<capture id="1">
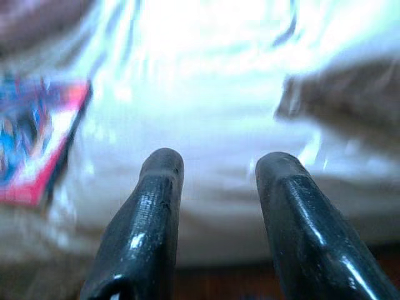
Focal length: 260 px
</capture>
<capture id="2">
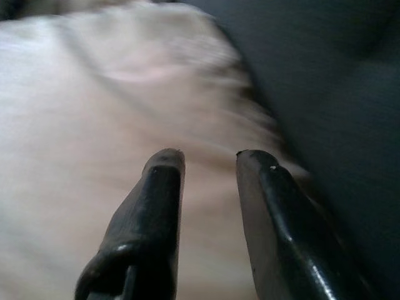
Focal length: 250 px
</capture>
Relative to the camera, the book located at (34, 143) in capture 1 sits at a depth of 38.1 centimeters.
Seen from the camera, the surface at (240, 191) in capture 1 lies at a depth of 33.8 centimeters.
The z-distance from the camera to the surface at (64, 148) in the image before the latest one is 37.9 centimeters.
